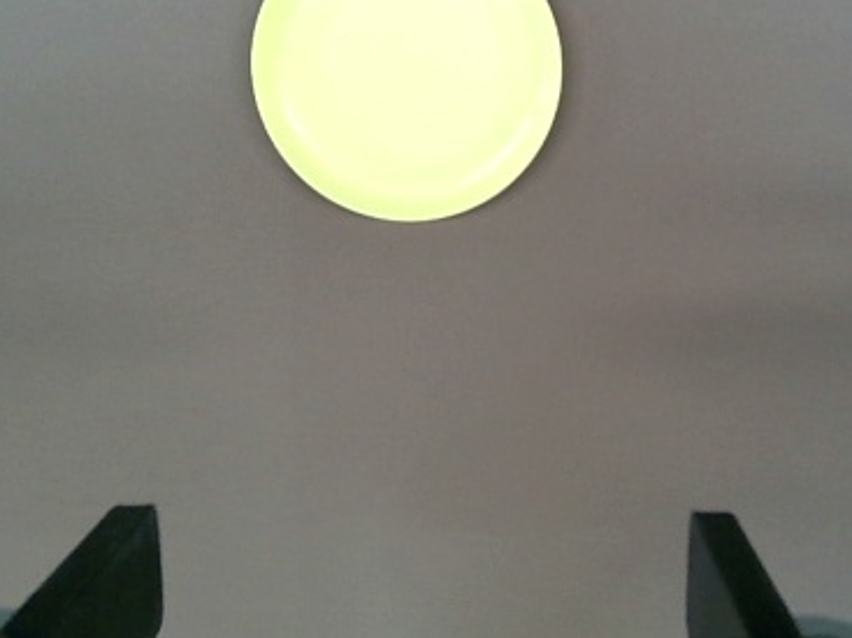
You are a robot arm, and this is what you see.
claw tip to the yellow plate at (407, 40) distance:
41 cm
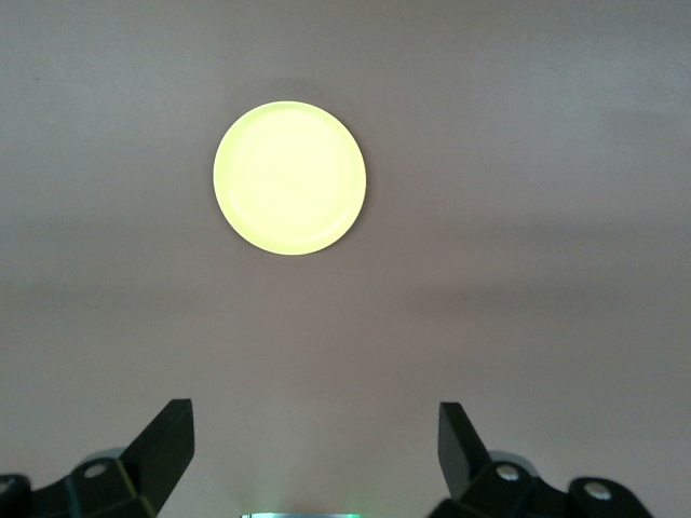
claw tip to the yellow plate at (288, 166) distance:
40 cm
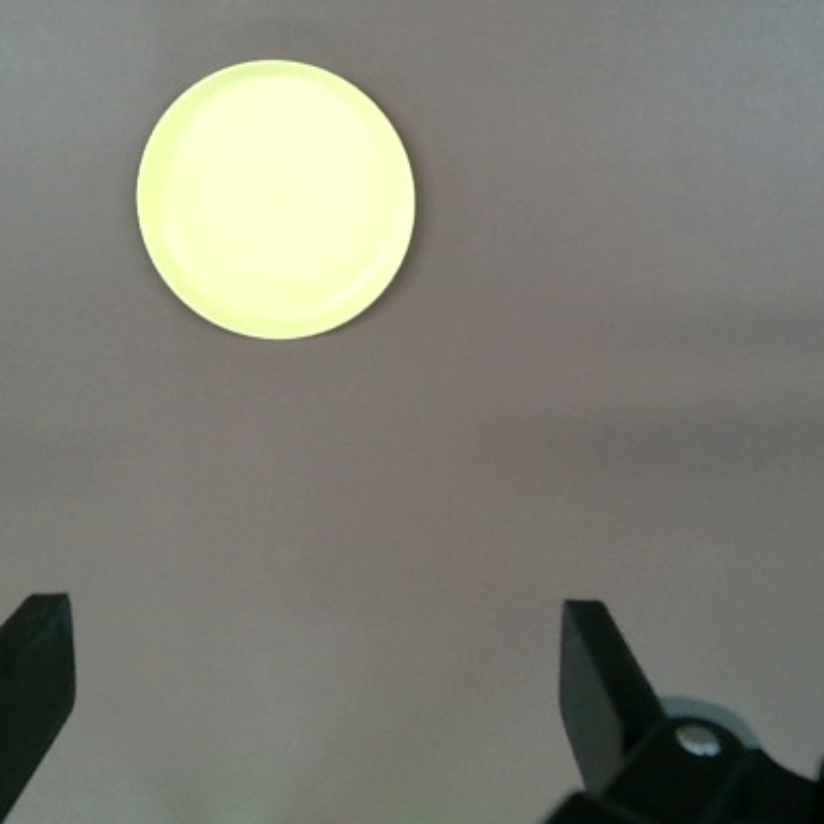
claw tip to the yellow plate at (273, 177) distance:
43 cm
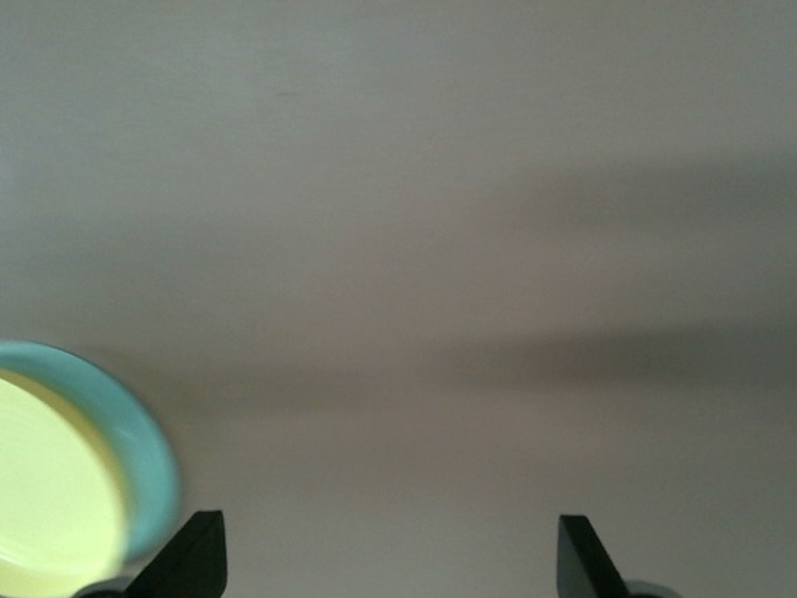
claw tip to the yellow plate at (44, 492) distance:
33 cm
